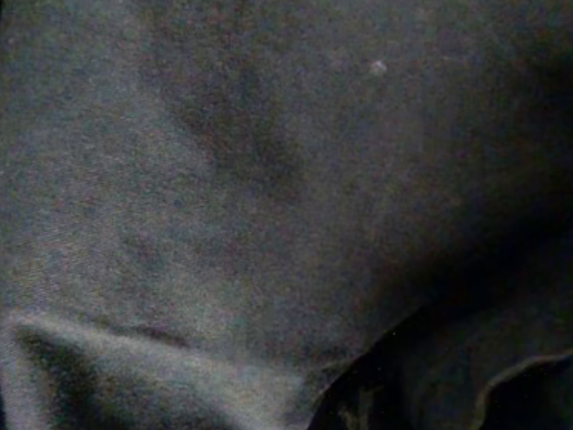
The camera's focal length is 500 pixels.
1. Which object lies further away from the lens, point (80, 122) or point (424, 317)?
Point (80, 122).
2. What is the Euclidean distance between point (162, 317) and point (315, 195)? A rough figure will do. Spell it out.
Five centimetres.
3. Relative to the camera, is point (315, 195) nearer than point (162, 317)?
Yep.
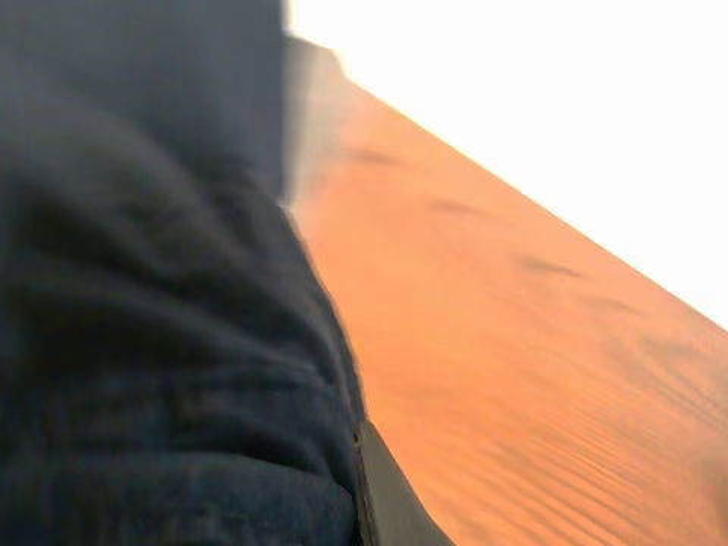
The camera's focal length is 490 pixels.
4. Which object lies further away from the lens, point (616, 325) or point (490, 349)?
Point (616, 325).
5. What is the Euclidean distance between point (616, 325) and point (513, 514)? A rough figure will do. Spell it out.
Twenty-seven centimetres.
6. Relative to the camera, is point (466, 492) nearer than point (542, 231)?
Yep.
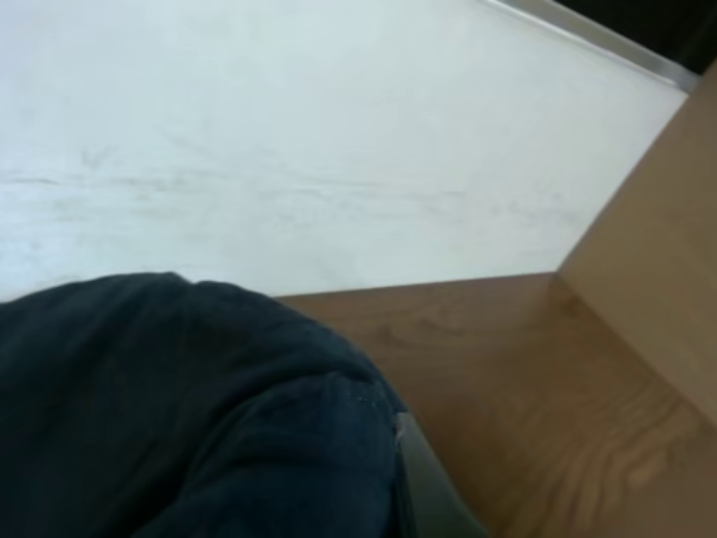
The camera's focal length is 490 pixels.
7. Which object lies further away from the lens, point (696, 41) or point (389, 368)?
Point (696, 41).
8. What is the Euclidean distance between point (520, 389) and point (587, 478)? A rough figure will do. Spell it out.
Twelve centimetres.
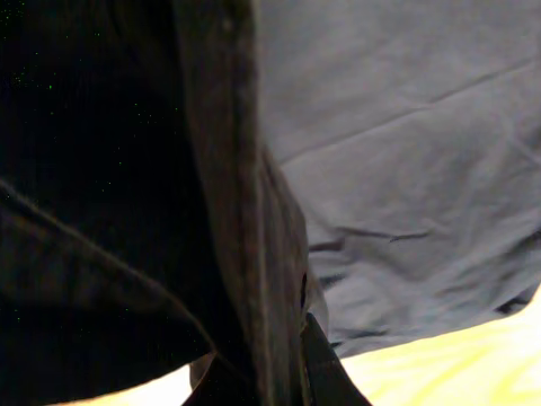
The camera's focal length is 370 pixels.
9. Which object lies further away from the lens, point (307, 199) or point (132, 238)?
Point (307, 199).
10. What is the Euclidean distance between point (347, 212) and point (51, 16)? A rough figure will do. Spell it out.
Twenty centimetres.
